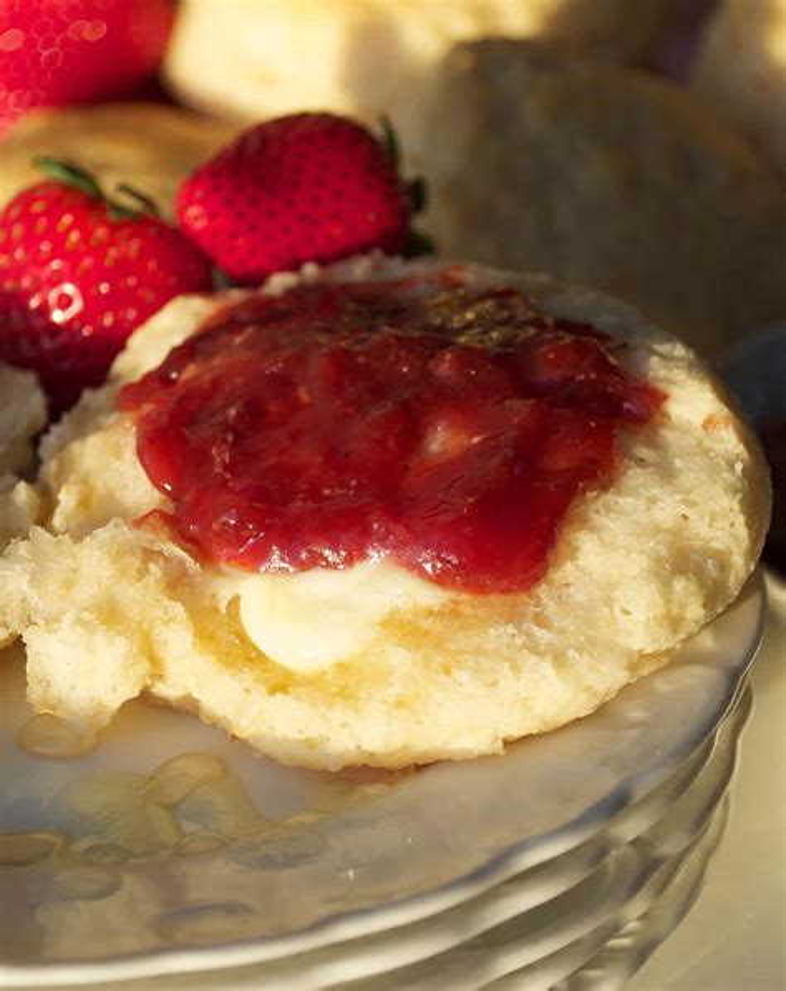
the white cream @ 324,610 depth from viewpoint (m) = 0.217
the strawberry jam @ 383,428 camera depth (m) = 0.224
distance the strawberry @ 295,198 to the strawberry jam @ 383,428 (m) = 0.067
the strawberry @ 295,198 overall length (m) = 0.032
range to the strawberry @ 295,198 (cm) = 28.2
